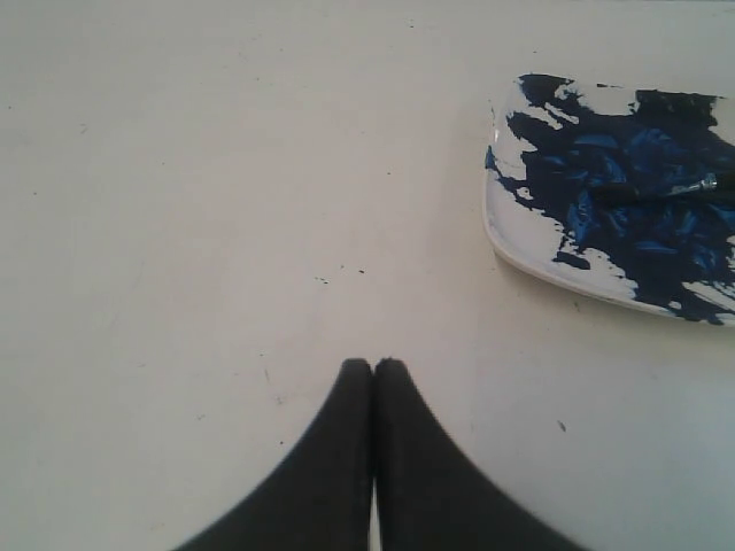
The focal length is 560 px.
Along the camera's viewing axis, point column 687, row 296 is 29.5 cm out.
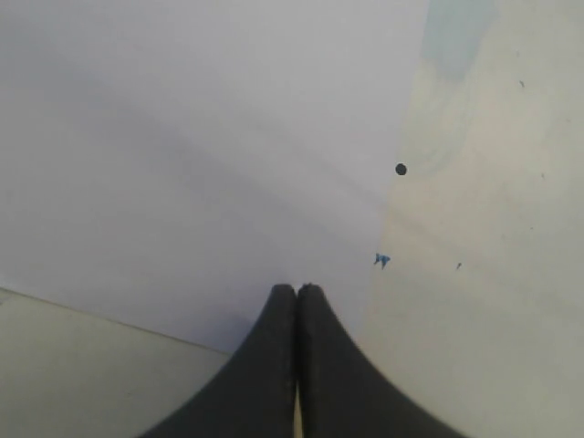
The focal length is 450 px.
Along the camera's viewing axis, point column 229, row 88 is 13.9 cm out.
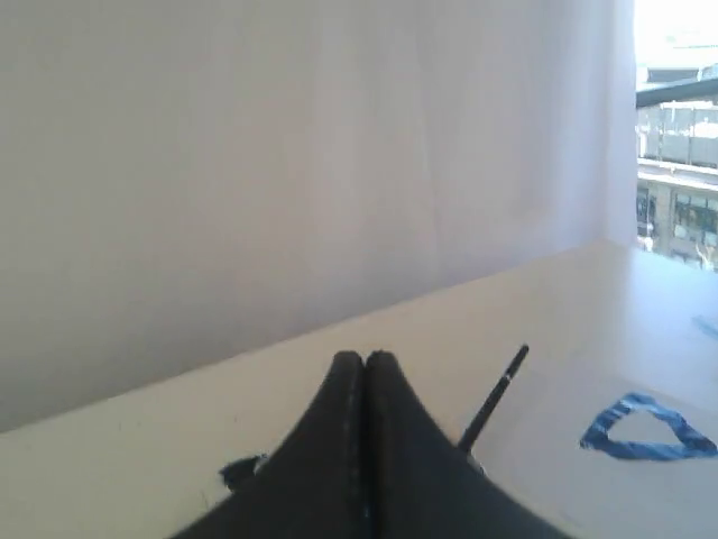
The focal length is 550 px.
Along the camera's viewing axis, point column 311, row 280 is 80.2 cm out.
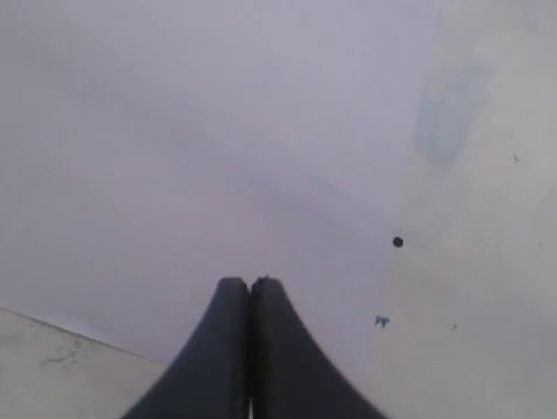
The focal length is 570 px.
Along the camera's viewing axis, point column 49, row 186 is 21.1 cm out.
